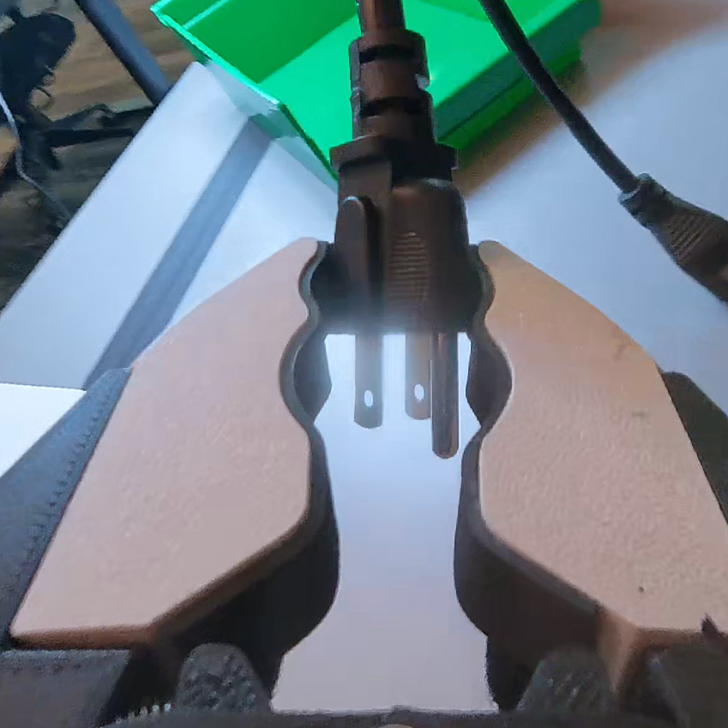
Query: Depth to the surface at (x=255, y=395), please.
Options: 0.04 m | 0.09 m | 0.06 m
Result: 0.09 m
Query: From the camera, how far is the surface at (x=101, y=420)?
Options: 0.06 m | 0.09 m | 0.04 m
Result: 0.09 m
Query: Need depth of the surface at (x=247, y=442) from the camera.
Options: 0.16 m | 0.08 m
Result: 0.08 m
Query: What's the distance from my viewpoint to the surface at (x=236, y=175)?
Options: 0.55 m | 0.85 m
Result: 0.55 m
